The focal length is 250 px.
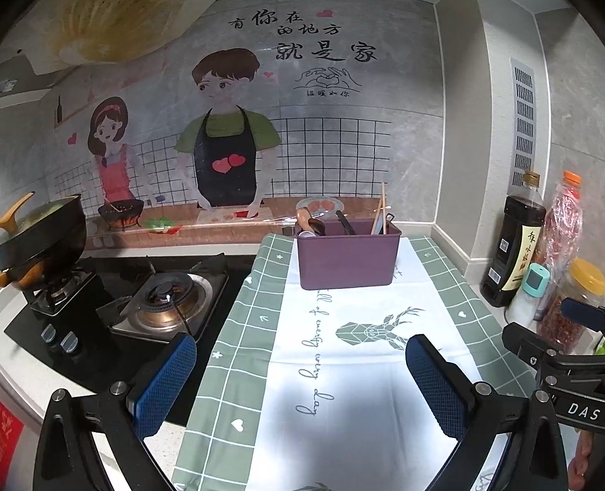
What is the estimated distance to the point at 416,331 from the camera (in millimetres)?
350

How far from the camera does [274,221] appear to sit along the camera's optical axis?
63.1 cm

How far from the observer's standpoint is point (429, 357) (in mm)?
81

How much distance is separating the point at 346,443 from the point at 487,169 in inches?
19.60

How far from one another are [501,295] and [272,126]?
24.10 inches

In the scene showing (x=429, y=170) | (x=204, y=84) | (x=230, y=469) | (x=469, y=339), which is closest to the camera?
(x=230, y=469)

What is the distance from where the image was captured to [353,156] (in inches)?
21.84

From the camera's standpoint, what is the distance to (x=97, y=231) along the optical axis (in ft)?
2.18

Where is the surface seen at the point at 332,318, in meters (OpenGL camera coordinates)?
(0.050, -0.119, -0.390)

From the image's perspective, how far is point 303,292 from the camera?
45.8 cm

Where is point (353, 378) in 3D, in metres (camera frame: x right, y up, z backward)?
(0.067, -0.170, -0.282)

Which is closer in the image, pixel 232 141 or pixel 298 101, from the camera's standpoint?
pixel 298 101

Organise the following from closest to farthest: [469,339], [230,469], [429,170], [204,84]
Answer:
1. [230,469]
2. [469,339]
3. [204,84]
4. [429,170]

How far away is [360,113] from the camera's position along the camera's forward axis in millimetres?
506

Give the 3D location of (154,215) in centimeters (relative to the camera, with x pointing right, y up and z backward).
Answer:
(-43.4, 9.5, -63.7)

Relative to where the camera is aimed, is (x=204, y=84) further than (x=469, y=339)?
Yes

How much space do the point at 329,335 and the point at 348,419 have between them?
0.14 meters

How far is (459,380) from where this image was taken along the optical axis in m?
0.06

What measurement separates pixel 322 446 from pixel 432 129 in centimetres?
66.2

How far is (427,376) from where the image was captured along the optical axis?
3.10 inches

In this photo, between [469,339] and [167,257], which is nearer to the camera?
[469,339]

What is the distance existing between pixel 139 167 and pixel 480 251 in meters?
0.88

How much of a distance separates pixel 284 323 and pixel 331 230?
0.21m
